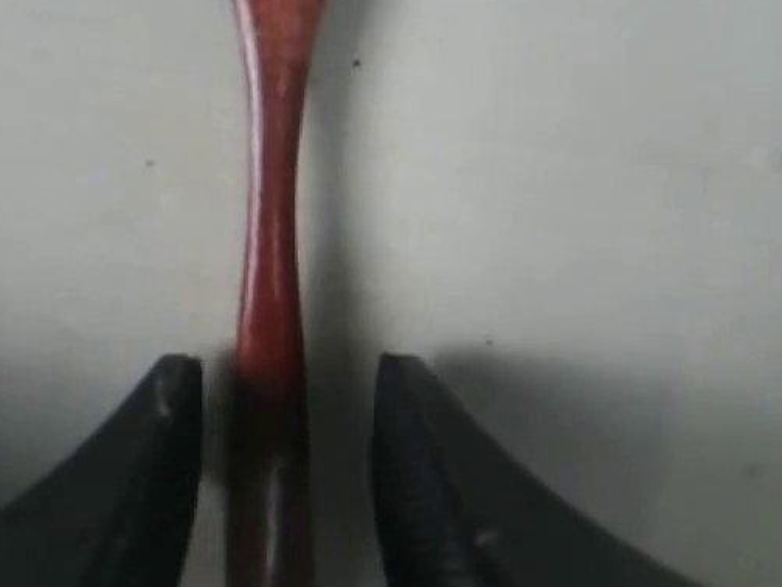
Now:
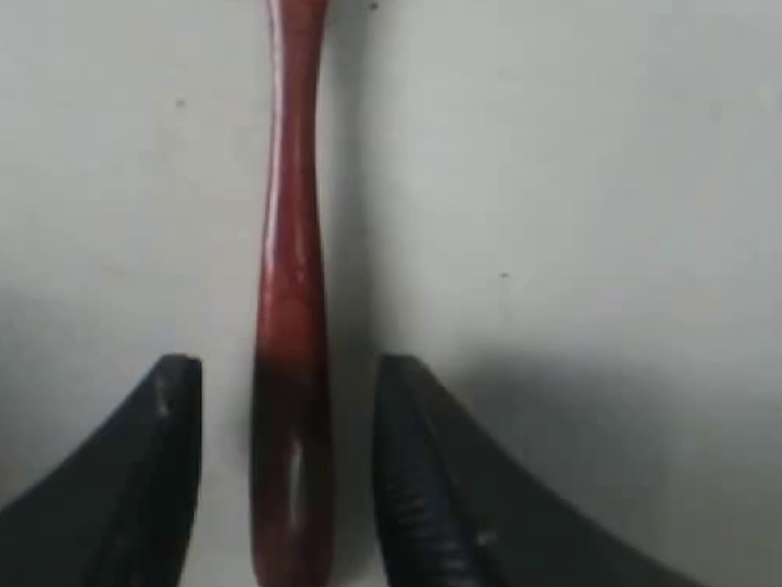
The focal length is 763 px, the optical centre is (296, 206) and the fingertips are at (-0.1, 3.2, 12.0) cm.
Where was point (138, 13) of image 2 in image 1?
[106, 69]
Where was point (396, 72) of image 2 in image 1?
[379, 126]
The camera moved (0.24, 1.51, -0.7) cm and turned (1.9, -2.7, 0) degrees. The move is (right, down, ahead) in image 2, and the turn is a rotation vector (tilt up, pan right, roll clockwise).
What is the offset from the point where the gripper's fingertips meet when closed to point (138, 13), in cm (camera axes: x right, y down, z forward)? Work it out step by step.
In image 1: (106, 69)
Lens distortion: small
With the camera's turn undone = (106, 69) rotated by (-1.9, 2.7, 0) degrees = (145, 96)
Disparity in y = 96 - 13 = 83 px
Pixels from centre = 96 - 206 = -110 px
Depth = (focal length * move down - pixels from centre * move ahead) / disparity = (763 * 1.51 - (-110) * (-0.7)) / 83 = (1152.13 - 77) / 83 = 1075.13 / 83 = 13.0 cm
Right of the camera = (x - centre x) * depth / focal length = (138 - 296) * 13.0 / 763 = -2.7 cm
Down from the camera = (y - centre y) * depth / focal length = (13 - 206) * 13.0 / 763 = -3.3 cm
Offset = (right, down, depth) - fingertips = (-2.7, -3.3, 13.0) - (-0.1, 3.2, 12.0) = (-2.6, -6.5, 1.0) cm
Between the fingers? no
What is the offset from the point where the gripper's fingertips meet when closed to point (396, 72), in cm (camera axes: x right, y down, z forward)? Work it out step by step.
In image 1: (379, 126)
Lens distortion: small
With the camera's turn undone = (379, 126) rotated by (-1.9, 2.7, 0) degrees = (415, 151)
Disparity in y = 151 - 72 = 79 px
Pixels from centre = 151 - 206 = -55 px
Depth = (focal length * move down - pixels from centre * move ahead) / disparity = (763 * 1.51 - (-55) * (-0.7)) / 79 = (1152.13 - 38.5) / 79 = 1113.63 / 79 = 14.1 cm
Right of the camera = (x - centre x) * depth / focal length = (396 - 296) * 14.1 / 763 = 1.8 cm
Down from the camera = (y - centre y) * depth / focal length = (72 - 206) * 14.1 / 763 = -2.5 cm
Offset = (right, down, depth) - fingertips = (1.8, -2.5, 14.1) - (-0.1, 3.2, 12.0) = (1.9, -5.7, 2.1) cm
Between the fingers? no
